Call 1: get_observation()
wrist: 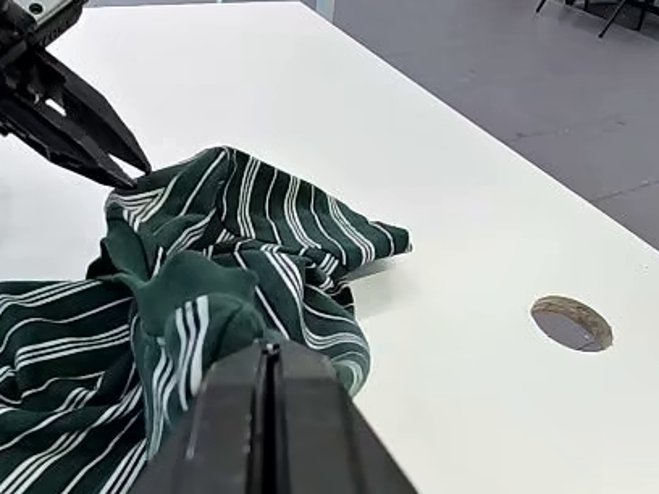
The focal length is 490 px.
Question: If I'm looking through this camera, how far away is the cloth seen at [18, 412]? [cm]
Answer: 21.6 cm.

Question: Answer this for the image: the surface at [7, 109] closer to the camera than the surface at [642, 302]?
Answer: Yes.

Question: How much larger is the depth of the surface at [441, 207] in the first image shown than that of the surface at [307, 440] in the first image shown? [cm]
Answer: 35.3 cm.

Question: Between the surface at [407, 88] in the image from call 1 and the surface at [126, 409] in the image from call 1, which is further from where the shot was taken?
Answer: The surface at [407, 88] in the image from call 1.

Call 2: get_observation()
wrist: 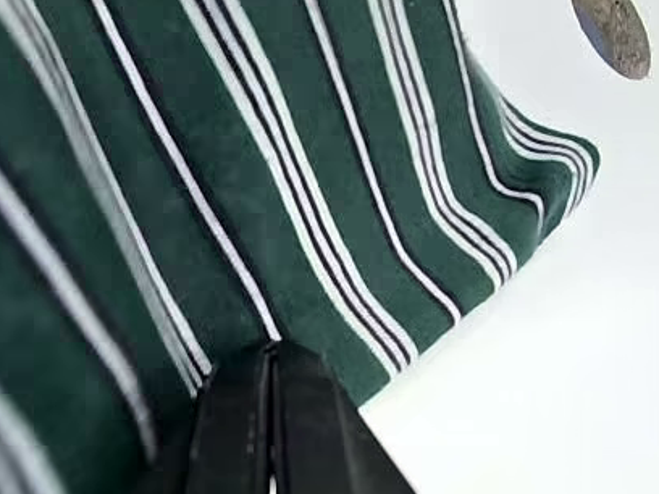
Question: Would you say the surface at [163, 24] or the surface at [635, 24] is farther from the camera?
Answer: The surface at [635, 24].

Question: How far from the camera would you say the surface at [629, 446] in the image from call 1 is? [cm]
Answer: 26.9 cm.

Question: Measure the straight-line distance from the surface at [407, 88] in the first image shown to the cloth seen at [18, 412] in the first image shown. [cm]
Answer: 50.3 cm.

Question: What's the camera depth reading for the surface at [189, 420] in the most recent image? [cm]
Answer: 7.2 cm.

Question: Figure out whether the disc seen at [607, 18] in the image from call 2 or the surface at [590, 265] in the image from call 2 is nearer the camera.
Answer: The surface at [590, 265] in the image from call 2.

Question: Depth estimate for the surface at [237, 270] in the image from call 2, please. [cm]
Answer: 9.7 cm.

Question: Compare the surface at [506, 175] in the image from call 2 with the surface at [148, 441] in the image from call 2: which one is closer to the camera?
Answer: The surface at [148, 441] in the image from call 2.

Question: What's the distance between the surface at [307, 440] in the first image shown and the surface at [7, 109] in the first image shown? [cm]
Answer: 29.0 cm.

